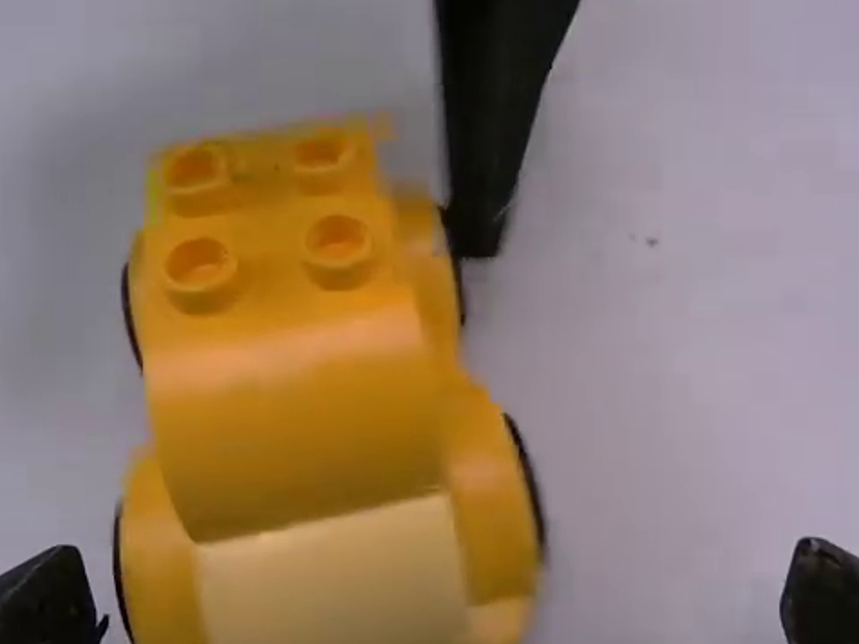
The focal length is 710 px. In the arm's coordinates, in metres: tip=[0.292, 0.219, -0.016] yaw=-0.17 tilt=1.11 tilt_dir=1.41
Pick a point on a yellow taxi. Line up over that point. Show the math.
Yellow taxi: pixel (308, 442)
Where the gripper would land: (439, 583)
Error right in the image ≈ -0.015 m
Error up in the image ≈ 0.009 m
Image right, in the arm's axes = (cos(yaw), sin(yaw)) = (cos(-0.17), sin(-0.17)) = (0.986, -0.169)
Image up, in the arm's axes = (-sin(yaw), cos(yaw)) = (0.169, 0.986)
Move = error right × image right + error up × image up = -0.015 × (0.986, -0.169) + 0.009 × (0.169, 0.986) = (-0.013, 0.011) m
New position = tip + move = (0.292, 0.219) + (-0.013, 0.011) = (0.279, 0.230) m
Distance to move = √((-0.013)² + 0.011²) = 0.017 m
Already lined up (within 0.02 m)? 0.017 < 0.02, so yes
